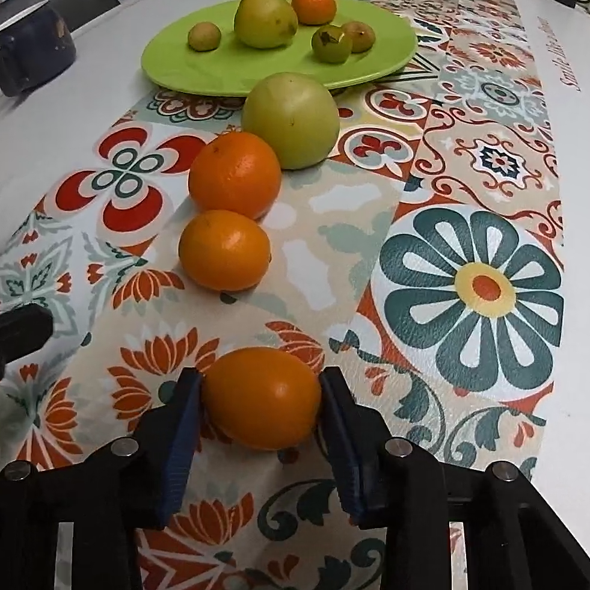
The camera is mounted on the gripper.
the small orange seen at (260,394) breadth (cm): 3.7
depth of the small orange seen at (260,394) (cm): 10.2
spatial distance the green plate seen at (226,71) to the large green fruit seen at (290,109) (cm): 12.1
